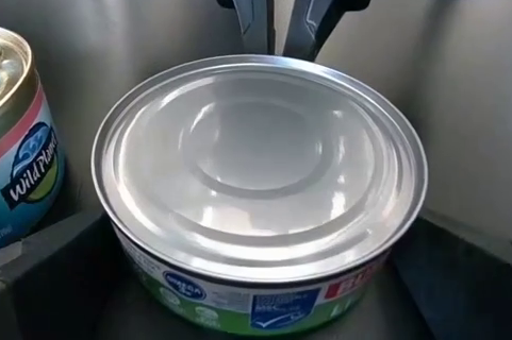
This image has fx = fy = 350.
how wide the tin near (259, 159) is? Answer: Roughly 0.079 meters.
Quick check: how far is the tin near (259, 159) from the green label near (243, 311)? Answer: Roughly 0.035 meters.
